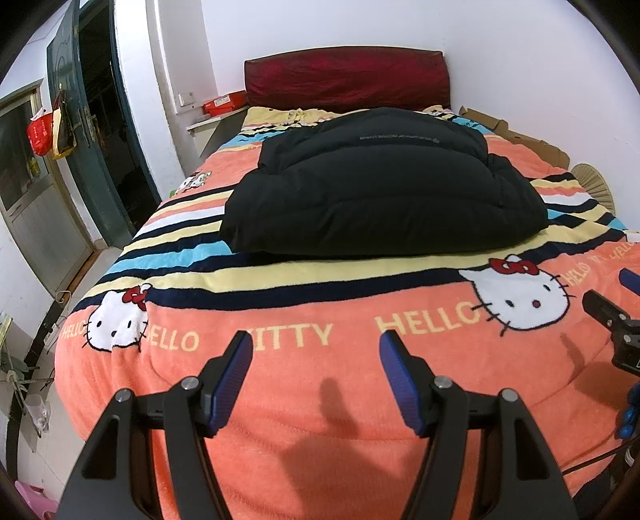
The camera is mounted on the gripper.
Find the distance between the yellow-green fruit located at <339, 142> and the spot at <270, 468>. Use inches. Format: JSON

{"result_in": null}

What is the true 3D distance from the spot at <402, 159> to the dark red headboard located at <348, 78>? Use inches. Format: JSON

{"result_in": 60.4}

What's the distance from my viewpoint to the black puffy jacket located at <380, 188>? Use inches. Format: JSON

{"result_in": 10.7}

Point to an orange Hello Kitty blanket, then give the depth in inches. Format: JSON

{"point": [320, 400], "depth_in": 6.8}

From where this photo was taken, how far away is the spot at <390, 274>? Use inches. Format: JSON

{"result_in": 11.4}

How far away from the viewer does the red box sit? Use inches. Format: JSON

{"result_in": 51.0}

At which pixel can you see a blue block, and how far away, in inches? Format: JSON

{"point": null, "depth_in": null}

